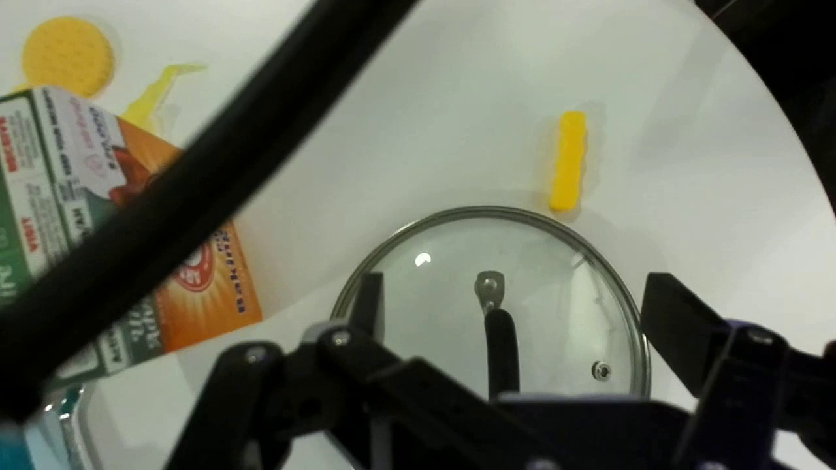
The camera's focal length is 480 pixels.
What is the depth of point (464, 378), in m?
0.258
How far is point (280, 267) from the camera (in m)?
0.263
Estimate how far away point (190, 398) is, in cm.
25.7
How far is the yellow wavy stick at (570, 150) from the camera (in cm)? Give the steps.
Real span ~ 5.5 cm
Edges: (561, 211), (576, 111)
Apparent span = sqrt((576 - 561)**2 + (211 - 111)**2) = 101 px
Distance = focal length * real span / apparent span = 480 * 5.5 / 101 = 26.1 cm
